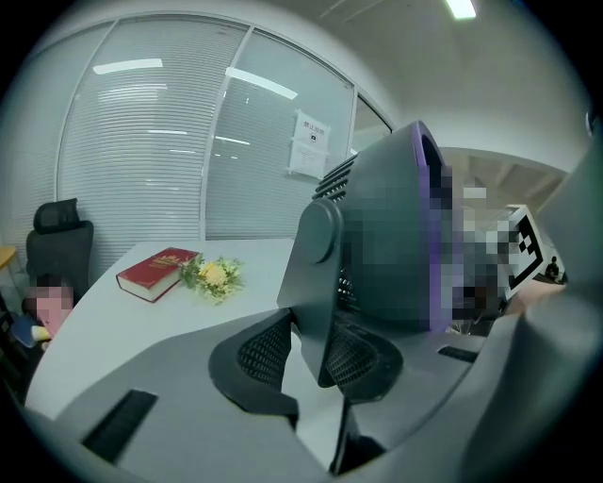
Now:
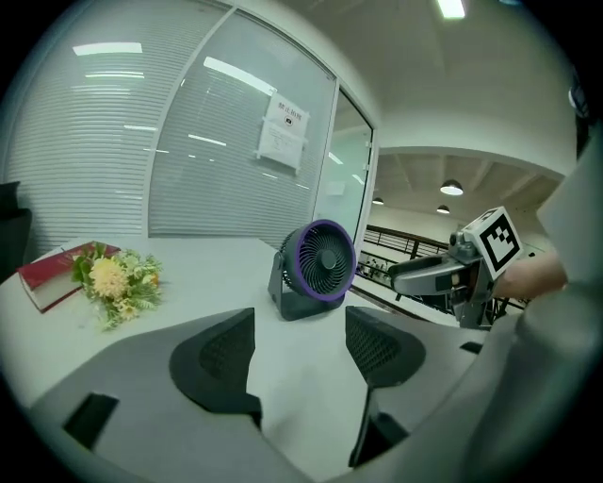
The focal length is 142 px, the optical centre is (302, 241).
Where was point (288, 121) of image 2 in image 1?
[313, 137]
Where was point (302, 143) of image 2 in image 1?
[326, 156]
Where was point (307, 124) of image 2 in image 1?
[329, 138]
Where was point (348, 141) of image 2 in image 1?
[368, 142]
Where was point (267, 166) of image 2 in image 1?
[297, 179]
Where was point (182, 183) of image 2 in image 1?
[232, 198]
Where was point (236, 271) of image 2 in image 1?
[284, 265]
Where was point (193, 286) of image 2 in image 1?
[261, 275]
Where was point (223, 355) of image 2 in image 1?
on the gripper
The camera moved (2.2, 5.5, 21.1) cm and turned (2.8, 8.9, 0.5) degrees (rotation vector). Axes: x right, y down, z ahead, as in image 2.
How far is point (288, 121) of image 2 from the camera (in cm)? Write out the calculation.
Same point in image 1: (313, 137)
Lens distortion: too large to triangulate
Depth ≈ 81.3 cm
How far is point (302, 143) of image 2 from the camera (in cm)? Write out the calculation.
Same point in image 1: (326, 156)
Lens distortion: too large to triangulate
Depth ≈ 94.8 cm
